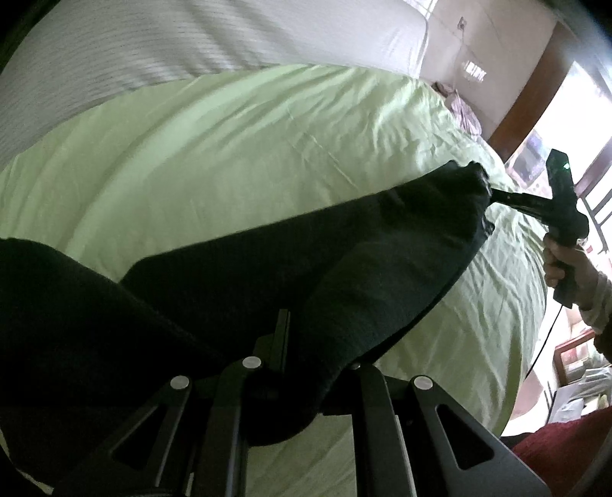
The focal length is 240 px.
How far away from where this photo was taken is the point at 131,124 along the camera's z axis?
210mm

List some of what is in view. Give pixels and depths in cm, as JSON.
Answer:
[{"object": "pants", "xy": [267, 275], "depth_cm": 18.4}]

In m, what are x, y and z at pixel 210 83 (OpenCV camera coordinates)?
(-0.145, -0.278, 0.279)

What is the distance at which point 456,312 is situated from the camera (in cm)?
22.5

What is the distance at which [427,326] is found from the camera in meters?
0.214

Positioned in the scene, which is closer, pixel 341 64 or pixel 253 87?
pixel 253 87

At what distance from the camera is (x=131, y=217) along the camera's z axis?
0.608 ft

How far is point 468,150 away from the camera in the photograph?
0.468 meters

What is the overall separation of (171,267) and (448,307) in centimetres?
28.4

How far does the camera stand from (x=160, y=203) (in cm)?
20.3

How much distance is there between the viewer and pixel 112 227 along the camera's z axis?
0.569 ft

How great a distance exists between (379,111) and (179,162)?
387 mm

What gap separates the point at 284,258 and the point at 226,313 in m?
0.067

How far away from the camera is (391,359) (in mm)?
193

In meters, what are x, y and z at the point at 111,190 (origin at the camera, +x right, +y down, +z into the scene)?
(-0.201, -0.071, 0.181)

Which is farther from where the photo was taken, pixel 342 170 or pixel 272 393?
pixel 342 170

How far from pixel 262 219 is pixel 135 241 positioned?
0.425 ft

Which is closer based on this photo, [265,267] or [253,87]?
[265,267]
